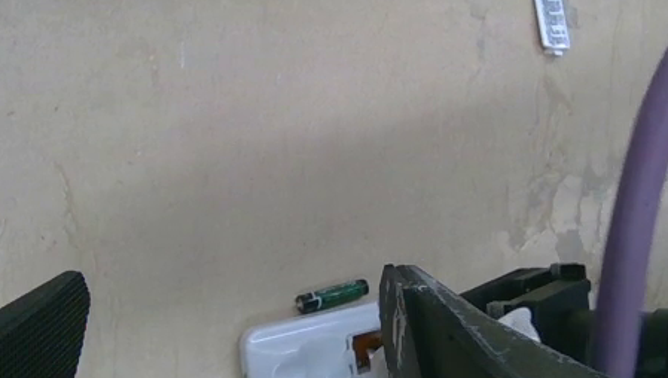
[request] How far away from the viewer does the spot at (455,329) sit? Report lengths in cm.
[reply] 10.9 centimeters
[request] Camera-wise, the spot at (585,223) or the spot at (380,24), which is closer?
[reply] the spot at (380,24)
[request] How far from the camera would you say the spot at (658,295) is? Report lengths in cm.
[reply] 49.0 centimeters
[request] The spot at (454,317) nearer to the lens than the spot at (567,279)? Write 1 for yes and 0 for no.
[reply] 1
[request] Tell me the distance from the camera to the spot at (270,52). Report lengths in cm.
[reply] 36.9 centimeters
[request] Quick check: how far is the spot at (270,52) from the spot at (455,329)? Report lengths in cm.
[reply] 28.5 centimeters
